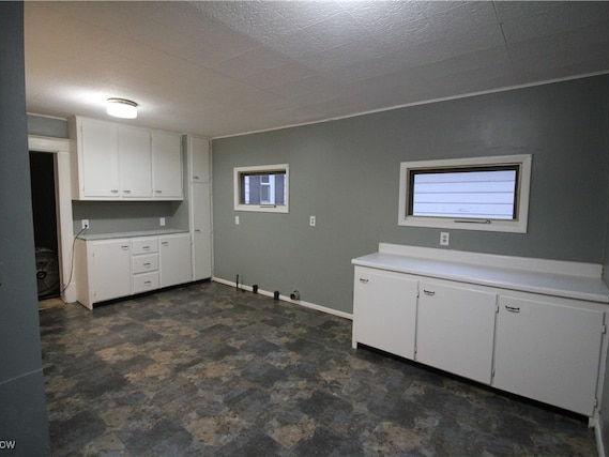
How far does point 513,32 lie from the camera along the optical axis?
1809mm

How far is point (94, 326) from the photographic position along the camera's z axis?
11.4ft

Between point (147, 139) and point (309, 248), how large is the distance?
2803 mm

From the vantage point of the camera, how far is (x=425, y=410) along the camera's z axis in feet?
7.27

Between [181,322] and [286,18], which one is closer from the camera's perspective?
[286,18]

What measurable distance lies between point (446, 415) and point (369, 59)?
8.02ft

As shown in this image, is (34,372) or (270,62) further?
(270,62)

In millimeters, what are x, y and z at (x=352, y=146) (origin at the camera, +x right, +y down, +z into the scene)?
(541, -933, 3641)

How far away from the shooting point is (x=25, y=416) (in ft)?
3.94

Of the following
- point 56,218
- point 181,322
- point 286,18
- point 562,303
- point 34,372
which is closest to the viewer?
point 34,372

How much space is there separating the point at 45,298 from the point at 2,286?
161 inches

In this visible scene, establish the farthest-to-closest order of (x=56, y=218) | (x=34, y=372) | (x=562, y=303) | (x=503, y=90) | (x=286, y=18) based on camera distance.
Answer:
(x=56, y=218), (x=503, y=90), (x=562, y=303), (x=286, y=18), (x=34, y=372)

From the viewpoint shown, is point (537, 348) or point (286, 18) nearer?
point (286, 18)

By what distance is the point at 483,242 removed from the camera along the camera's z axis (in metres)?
2.86

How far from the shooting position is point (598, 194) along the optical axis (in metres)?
2.38

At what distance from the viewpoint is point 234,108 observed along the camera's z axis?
3395mm

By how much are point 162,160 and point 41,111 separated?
57.4 inches

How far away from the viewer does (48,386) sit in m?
2.36

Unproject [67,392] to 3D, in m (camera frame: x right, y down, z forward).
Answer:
(-1.73, 1.20, 2.31)

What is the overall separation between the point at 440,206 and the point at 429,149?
0.56 metres

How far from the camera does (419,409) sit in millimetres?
2225

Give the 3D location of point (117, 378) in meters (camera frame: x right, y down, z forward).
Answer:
(-1.49, 1.19, 2.51)

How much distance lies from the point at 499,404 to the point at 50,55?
3.91 meters
